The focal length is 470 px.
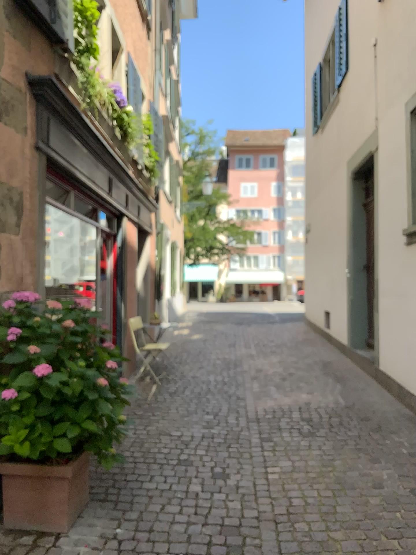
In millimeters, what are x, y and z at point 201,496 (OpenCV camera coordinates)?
(-48, 1434, 3053)

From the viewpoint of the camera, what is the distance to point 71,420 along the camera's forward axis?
8.36 ft

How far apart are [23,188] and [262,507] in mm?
2483

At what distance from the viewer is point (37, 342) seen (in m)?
2.60

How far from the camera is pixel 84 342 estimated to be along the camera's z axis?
10.1 ft

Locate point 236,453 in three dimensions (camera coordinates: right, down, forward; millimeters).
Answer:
(218, 1416, 3752)

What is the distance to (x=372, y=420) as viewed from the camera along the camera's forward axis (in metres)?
4.42

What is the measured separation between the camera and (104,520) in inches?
108

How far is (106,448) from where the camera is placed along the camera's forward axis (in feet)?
8.87

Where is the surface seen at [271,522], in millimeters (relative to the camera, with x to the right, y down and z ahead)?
(365, 1451, 2764)

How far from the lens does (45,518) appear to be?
2.61 meters

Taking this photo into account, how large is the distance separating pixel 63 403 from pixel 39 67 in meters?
2.32

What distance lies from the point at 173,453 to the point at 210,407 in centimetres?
125

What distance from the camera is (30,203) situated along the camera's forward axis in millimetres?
2961

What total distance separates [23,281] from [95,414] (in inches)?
37.3

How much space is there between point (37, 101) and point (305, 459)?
3.22 m

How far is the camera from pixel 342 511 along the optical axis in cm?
285
